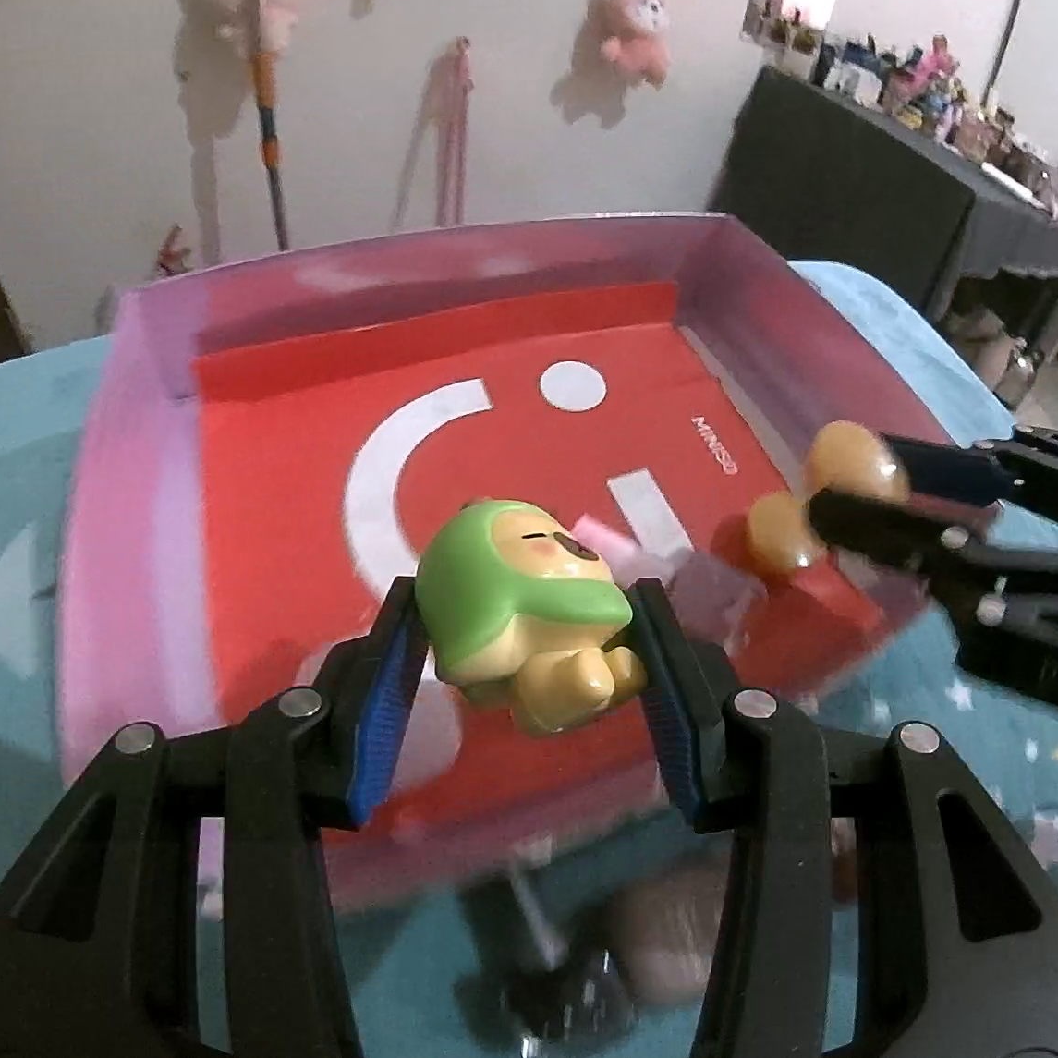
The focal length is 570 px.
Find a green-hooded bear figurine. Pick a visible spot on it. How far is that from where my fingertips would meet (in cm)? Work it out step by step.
Where the fingertips would meet: at (522, 597), depth: about 13.1 cm
Green-hooded bear figurine: at (525, 599), depth: about 9.1 cm
Ahead = object depth - fingertip depth = 9.1 - 13.1 = -4.0 cm
Right of the fingertips: about 0.0 cm
Down from the fingertips: about -1.0 cm
Straight-line distance = sqrt(ahead^2 + right^2 + down^2) = sqrt((-4.0)^2 + 0.0^2 + (-1.0)^2) = 4.1 cm
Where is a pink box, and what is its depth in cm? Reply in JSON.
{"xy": [141, 451], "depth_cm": 18.8}
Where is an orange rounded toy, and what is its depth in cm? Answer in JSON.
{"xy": [853, 456], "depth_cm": 15.7}
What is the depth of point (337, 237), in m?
1.149
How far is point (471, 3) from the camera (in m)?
0.847
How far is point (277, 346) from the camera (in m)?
0.238
